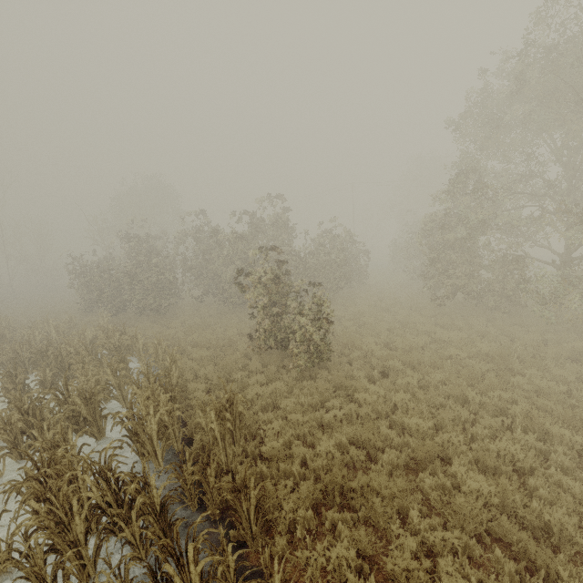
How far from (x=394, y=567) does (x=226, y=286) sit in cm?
1672

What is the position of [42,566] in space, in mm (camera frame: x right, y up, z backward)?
(-3849, -4244, -4504)

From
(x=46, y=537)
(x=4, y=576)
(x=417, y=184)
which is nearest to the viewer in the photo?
(x=46, y=537)

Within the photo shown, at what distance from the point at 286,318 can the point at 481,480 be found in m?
6.96

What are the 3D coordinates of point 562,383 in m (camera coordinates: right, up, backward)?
(7.67, -2.62, -8.25)

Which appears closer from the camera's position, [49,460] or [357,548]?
[357,548]

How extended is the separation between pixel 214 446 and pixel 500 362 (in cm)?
921

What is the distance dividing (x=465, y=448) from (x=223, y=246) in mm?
16539

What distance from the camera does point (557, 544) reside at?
4.50 metres

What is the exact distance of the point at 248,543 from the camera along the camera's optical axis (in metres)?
4.84

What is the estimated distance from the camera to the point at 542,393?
25.9ft

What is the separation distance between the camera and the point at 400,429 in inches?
284

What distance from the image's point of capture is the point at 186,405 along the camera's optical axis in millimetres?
9078

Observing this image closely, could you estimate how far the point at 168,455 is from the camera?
7258mm

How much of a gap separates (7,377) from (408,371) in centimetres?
1388

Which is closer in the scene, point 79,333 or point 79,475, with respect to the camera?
point 79,475

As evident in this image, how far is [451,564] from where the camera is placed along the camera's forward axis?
12.8 feet

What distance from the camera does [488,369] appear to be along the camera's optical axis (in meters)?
9.52

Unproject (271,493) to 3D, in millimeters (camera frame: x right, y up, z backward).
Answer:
(-372, -3661, -5289)

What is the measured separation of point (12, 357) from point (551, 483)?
19011 millimetres

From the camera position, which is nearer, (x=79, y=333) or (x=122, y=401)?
(x=122, y=401)

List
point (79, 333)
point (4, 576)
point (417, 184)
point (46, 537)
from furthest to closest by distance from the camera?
point (417, 184)
point (79, 333)
point (4, 576)
point (46, 537)

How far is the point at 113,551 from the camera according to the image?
5180 mm
